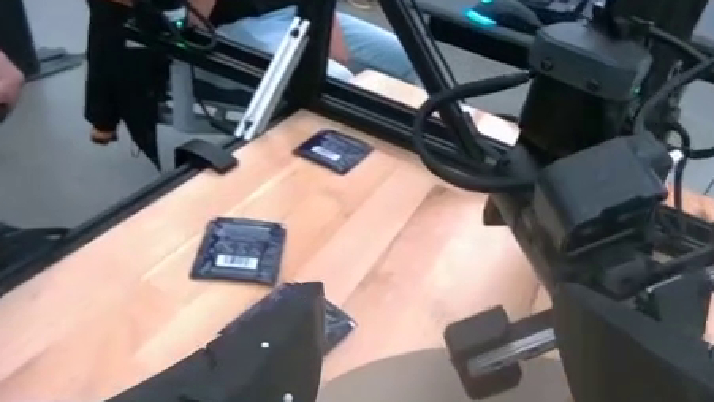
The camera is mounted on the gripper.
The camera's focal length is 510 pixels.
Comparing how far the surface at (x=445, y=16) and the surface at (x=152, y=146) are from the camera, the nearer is the surface at (x=445, y=16).
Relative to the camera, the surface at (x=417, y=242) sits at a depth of 47.7 centimetres.
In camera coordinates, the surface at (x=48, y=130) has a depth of 201.3 centimetres.
